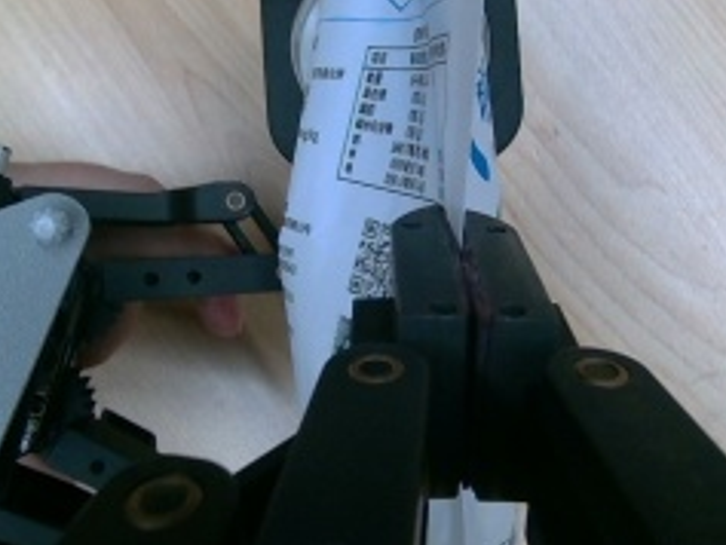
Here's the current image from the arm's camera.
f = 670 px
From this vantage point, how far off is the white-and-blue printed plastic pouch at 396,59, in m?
0.13m.
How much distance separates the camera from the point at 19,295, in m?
0.11m.
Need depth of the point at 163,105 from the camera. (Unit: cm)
28cm.
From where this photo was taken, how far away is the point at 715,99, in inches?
10in.
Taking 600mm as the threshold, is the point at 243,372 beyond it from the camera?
No.
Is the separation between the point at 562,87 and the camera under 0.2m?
No.
